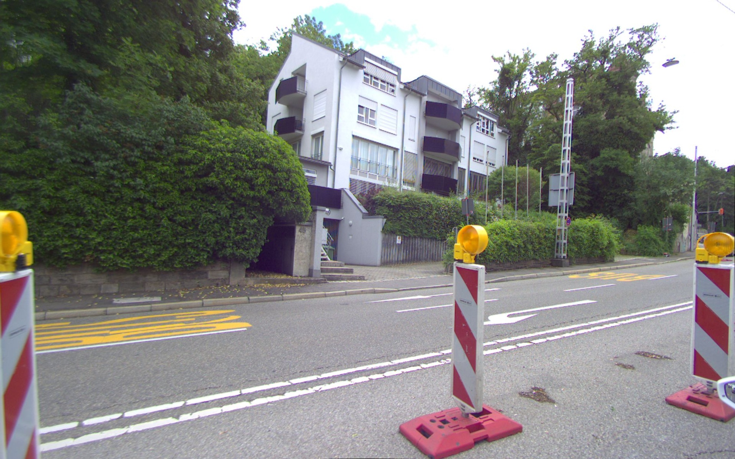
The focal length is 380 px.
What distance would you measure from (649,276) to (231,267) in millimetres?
14580

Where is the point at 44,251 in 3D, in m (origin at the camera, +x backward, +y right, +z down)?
(-8.28, -7.14, 0.40)

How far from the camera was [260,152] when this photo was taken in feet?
31.4

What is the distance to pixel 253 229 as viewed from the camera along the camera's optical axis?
10288 mm

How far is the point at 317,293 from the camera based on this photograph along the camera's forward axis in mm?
10015

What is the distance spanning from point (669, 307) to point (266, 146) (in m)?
9.79

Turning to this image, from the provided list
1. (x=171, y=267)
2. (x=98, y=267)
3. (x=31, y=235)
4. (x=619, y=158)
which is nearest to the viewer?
(x=31, y=235)

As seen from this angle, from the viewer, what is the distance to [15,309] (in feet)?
23.2

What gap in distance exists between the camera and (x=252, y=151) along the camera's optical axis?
376 inches

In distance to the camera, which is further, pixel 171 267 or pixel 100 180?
pixel 171 267

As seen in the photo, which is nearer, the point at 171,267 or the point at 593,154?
the point at 171,267

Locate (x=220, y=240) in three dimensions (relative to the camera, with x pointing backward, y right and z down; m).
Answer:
(-9.87, -3.92, 0.19)

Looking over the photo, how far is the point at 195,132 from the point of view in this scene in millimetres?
9264

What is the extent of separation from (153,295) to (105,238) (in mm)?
1633

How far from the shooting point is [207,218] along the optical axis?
9465mm

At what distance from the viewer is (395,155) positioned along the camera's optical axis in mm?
28987

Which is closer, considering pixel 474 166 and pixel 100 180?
pixel 100 180

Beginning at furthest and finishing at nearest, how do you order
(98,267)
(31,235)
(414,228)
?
(414,228) > (98,267) > (31,235)

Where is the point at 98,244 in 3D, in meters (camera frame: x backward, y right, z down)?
(-8.50, -6.14, 0.27)

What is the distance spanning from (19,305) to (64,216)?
1.88 m

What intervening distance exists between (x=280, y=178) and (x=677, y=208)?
3825 centimetres

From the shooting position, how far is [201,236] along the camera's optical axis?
963cm

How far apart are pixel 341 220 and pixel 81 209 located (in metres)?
15.6
